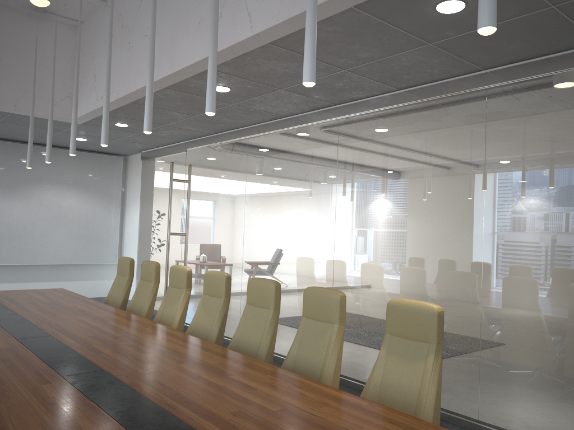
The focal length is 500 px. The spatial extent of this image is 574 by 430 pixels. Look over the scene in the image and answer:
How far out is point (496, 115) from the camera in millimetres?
4786

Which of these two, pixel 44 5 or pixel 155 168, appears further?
pixel 155 168

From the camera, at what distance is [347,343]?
608 cm

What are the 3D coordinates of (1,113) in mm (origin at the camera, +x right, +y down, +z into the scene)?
(-4409, -1565, 7689)

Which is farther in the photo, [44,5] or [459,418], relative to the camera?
[459,418]

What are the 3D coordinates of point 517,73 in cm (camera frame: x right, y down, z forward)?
(214, -131, 462)

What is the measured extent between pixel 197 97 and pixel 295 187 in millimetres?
1800

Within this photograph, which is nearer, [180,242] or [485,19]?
[485,19]

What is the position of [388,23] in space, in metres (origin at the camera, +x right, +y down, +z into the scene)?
(0.79, -1.50, 3.88)

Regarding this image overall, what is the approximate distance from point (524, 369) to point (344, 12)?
345 cm

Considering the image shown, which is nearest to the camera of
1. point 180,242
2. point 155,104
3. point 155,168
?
point 155,104

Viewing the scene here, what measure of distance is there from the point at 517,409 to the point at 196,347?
293 centimetres

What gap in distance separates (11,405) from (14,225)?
8606 mm

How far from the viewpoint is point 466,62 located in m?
4.66

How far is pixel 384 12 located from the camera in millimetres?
3698

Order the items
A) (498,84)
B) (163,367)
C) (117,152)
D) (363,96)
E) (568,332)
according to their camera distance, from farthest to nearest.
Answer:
(117,152), (363,96), (498,84), (568,332), (163,367)

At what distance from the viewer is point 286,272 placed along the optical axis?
7023 mm

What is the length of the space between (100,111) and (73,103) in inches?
60.9

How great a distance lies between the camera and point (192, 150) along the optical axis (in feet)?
30.4

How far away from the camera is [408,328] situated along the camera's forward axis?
11.1ft

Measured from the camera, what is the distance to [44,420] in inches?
93.2

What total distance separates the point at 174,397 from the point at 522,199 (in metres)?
3.50

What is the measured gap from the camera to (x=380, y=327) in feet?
18.7
